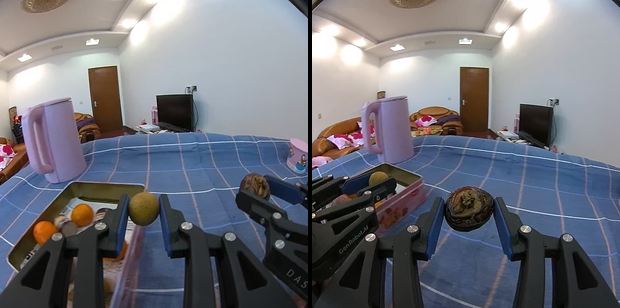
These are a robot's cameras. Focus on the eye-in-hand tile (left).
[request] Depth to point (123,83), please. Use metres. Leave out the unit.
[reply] 3.82
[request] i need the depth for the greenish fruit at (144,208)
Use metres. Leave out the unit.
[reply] 0.10
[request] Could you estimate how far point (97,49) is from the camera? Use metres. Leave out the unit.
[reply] 3.29
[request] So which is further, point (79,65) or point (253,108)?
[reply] point (79,65)
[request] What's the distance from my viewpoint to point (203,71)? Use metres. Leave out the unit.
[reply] 1.38
